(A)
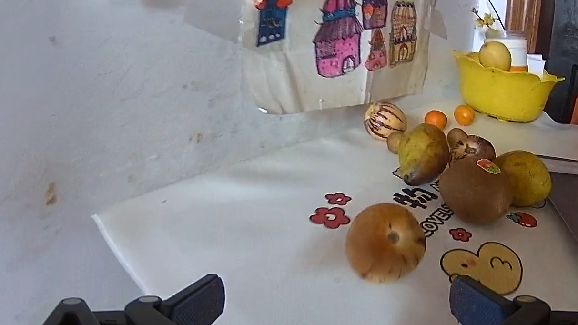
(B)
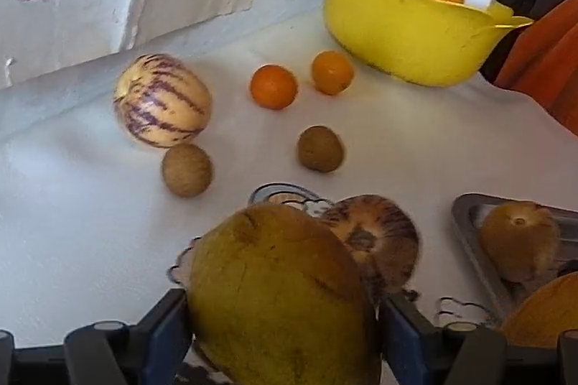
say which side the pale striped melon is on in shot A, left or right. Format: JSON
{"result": "right"}
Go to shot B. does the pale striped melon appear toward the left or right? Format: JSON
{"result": "left"}
